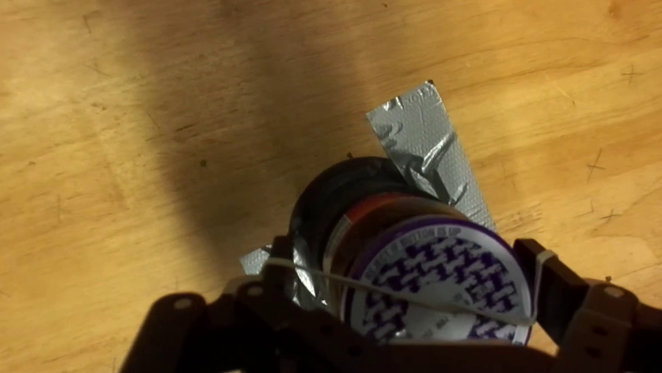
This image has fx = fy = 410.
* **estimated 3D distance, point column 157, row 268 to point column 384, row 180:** 6.1 inches.
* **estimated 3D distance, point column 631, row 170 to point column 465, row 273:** 9.0 inches.
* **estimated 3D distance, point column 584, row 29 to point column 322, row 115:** 7.3 inches.
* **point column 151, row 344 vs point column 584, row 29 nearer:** Point column 151, row 344.
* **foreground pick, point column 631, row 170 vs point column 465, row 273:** Point column 465, row 273.
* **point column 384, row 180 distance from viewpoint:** 9.8 inches.
